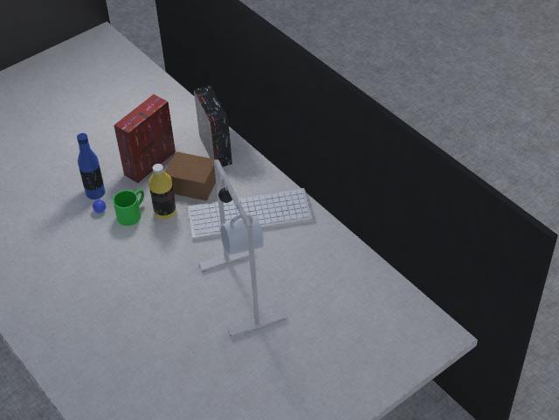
Q: The mug located at (239,236) or the bottle located at (162,193), which one's closer?
A: the bottle B: the mug
A: B
Q: How much more distant from the viewpoint is the surface at (477,127) than the surface at (132,152)?
A: 1.34 metres B: 2.20 metres C: 3.60 metres
A: A
Q: What's nearer the camera in this picture, the surface at (265,360) or the surface at (176,154)?
A: the surface at (176,154) B: the surface at (265,360)
A: B
Q: Estimate the camera's range to the box located at (145,137).
A: 2.94 metres B: 1.85 metres
A: A
Q: Is the surface at (239,206) nearer than 3.2 metres to the camera or not?
A: No B: Yes
A: B
Q: From this vantage point, how far off is the surface at (210,206)?
A: 4.62 metres B: 7.33 metres C: 2.92 metres D: 1.84 metres
A: C
